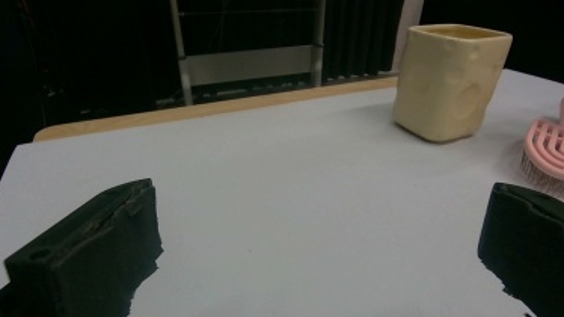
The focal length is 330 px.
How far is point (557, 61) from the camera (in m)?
0.872
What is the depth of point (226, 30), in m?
1.773
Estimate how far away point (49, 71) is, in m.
1.512
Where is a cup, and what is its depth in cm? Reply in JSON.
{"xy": [456, 53], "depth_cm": 31.0}
